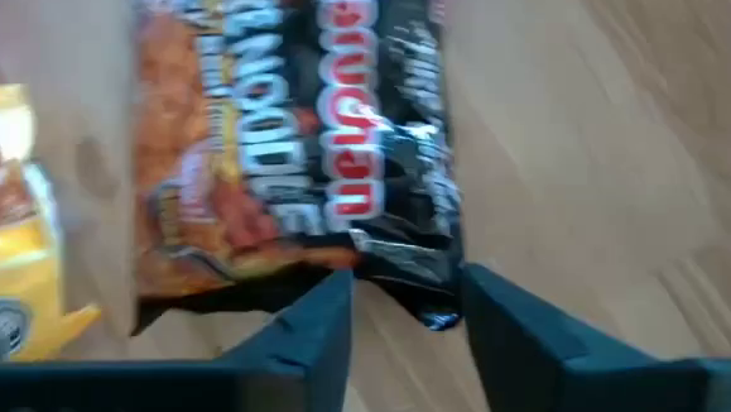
**Question:** What's the depth of point [437, 255] in this frame? Give it in inches. No need to be exact. Say it as you would aloud.
**Answer:** Five inches

**Question:** camera to point [347, 142] distance pls
Give it in inches. No need to be exact. Say it as you would aloud.
**Answer:** Five inches

**Question:** Tell me if point [202, 228] is beyond 4 inches from the camera. True or false?
**Answer:** True

**Question:** Is point [267, 329] farther from the camera than point [417, 192], or is it the other way around?
**Answer:** Point [417, 192]

**Question:** Camera distance of point [244, 223]? Give it in inches. No need to be exact. Say it as you would aloud.
**Answer:** Five inches

**Question:** Estimate the distance from the camera to point [674, 118]. Give it in inches. No need to be exact. Say it as you would aloud.
**Answer:** Five inches

**Question:** how far between point [267, 329] and point [347, 142]
Give it in inches. No need to be exact. Say it as you would aloud.
**Answer:** Three inches

